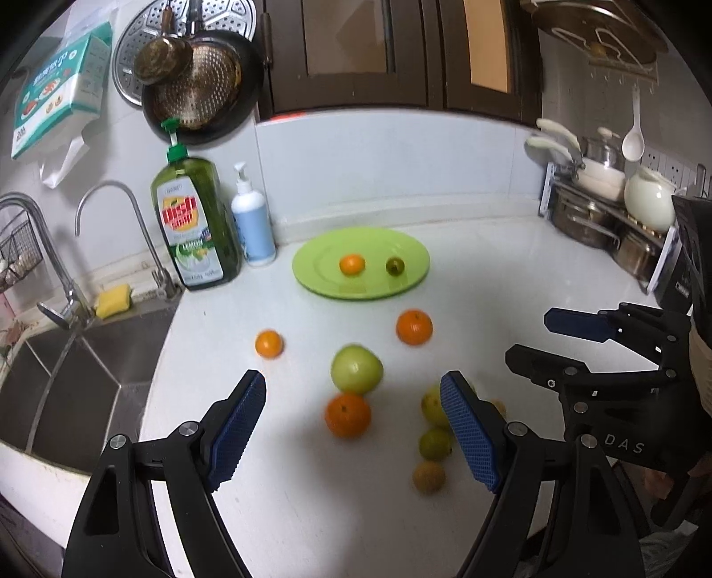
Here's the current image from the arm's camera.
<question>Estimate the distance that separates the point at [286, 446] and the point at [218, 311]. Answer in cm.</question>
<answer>~24.6 centimetres</answer>
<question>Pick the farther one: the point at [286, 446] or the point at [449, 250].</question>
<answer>the point at [449, 250]</answer>
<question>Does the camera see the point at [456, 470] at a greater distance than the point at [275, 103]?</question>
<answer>no</answer>
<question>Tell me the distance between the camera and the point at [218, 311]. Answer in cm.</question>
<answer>~38.3 centimetres</answer>
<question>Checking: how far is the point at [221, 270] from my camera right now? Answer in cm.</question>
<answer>~42.2 centimetres</answer>
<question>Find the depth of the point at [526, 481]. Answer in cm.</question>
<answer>~5.0 centimetres</answer>
